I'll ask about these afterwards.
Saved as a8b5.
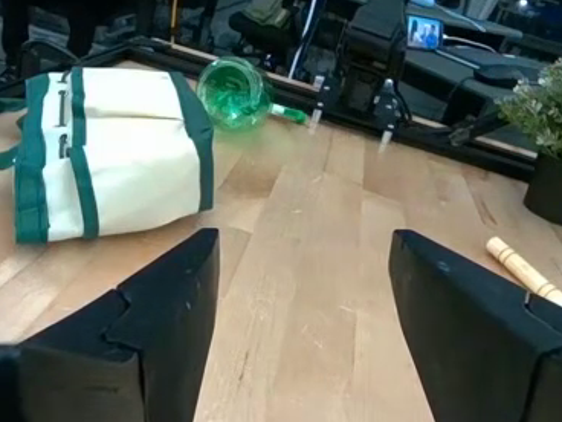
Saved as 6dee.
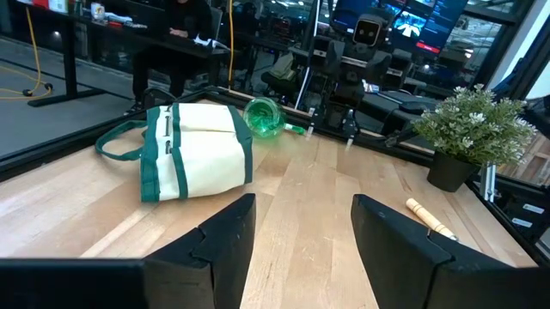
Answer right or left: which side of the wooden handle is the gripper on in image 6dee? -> Left
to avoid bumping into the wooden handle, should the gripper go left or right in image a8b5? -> Left
